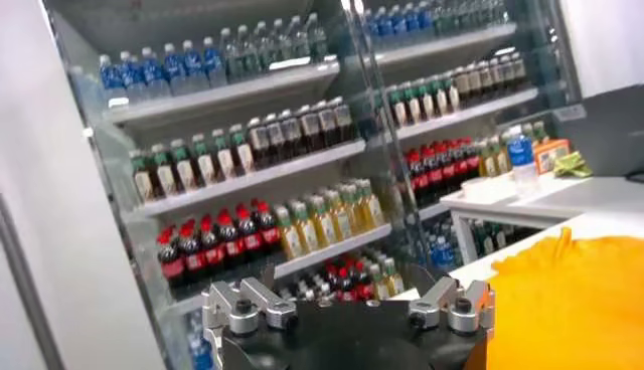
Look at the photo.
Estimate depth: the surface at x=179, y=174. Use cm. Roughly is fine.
116

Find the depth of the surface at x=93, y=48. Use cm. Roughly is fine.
119

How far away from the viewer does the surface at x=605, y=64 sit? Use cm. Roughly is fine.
227

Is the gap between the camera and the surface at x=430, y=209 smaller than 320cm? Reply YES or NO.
YES

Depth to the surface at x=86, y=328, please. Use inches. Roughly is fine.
61

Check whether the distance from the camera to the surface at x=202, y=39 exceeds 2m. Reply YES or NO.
NO

